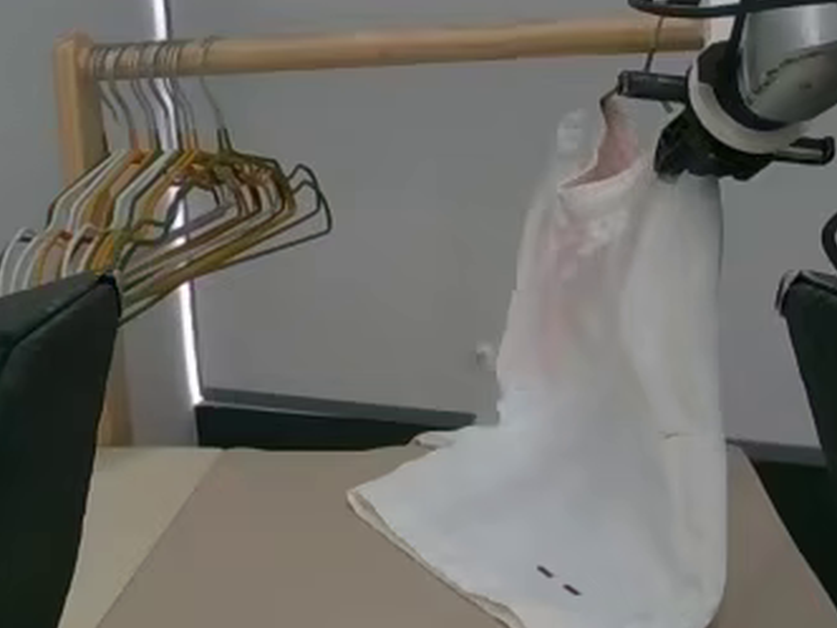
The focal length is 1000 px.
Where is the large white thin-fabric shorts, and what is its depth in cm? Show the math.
Pixel: (623, 399)
Edges: (496, 619), (723, 220)
Apparent span = sqrt((723 - 496)**2 + (619 - 220)**2) = 459 px
Real span ~ 24.6 cm
Depth = focal length * real span / apparent span = 1000 * 24.6 / 459 = 53.6 cm
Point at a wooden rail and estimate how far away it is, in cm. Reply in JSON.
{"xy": [407, 41], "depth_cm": 76.0}
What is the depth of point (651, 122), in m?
0.566
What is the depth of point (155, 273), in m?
0.751
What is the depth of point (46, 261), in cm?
70.0
